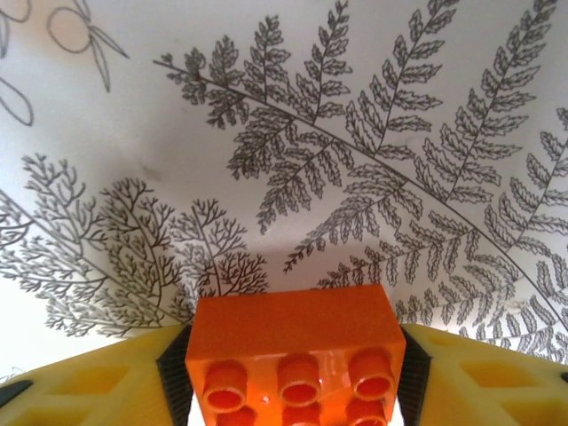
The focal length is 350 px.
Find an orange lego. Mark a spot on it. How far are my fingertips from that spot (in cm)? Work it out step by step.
Where the fingertips would meet: pixel (293, 340), depth ≈ 9.4 cm
Orange lego: pixel (293, 358), depth ≈ 7.4 cm
Forward = object depth − fingertip depth = 7.4 − 9.4 = -2.0 cm
Right of the fingertips ≈ 0.0 cm
Down from the fingertips ≈ -0.3 cm
Straight-line distance = √(forward² + right² + down²) = √((-2.0)² + 0.0² + (-0.3)²) = 2.0 cm
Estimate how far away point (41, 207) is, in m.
0.073
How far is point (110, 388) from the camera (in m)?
0.072
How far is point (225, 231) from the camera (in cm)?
7.9
